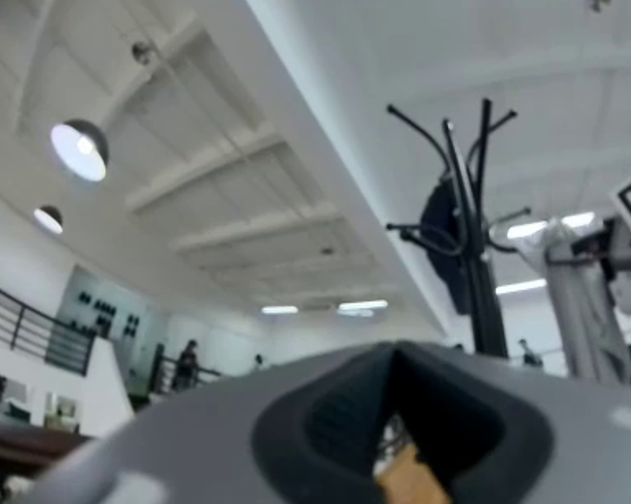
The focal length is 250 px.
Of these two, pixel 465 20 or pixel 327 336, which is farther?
pixel 327 336

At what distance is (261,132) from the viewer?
9.830 feet

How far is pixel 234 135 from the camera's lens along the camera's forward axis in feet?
10.424

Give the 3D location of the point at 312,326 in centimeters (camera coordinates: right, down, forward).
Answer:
(-13.2, 204.8, 690.2)

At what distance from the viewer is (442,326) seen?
14.113ft

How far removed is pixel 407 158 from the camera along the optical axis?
289.9 cm

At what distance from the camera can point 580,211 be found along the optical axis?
286.5cm

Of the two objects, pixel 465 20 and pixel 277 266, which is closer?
pixel 465 20

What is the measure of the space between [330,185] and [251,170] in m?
2.507

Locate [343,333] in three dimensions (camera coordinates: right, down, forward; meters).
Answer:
(0.673, 2.155, 6.499)

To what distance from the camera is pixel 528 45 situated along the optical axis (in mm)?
1270

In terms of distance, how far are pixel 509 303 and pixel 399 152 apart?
4722mm

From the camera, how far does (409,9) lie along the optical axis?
143.5 cm

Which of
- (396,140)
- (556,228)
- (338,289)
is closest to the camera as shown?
(556,228)

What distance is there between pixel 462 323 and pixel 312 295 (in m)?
3.827

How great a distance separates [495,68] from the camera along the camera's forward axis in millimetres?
1601

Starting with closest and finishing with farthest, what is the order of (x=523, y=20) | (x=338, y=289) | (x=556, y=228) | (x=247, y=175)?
(x=556, y=228) < (x=523, y=20) < (x=247, y=175) < (x=338, y=289)

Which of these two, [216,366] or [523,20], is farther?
[216,366]

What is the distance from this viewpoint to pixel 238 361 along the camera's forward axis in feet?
22.009

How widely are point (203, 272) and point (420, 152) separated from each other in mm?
5948

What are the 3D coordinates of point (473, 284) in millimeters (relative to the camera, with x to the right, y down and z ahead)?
(232, 55, 321)

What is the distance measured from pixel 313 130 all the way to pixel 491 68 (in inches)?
85.65

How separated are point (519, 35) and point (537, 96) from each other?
0.786m
